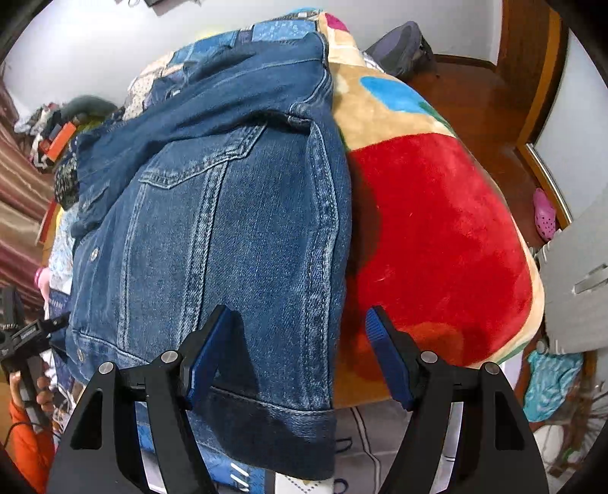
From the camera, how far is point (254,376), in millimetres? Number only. 95
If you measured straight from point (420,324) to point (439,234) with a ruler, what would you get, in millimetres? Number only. 50
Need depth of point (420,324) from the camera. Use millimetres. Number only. 100
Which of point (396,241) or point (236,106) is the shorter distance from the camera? point (396,241)
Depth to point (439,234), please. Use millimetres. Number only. 112
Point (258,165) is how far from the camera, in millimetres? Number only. 137
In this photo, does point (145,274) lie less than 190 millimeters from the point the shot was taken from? Yes
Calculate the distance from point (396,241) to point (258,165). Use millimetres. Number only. 92
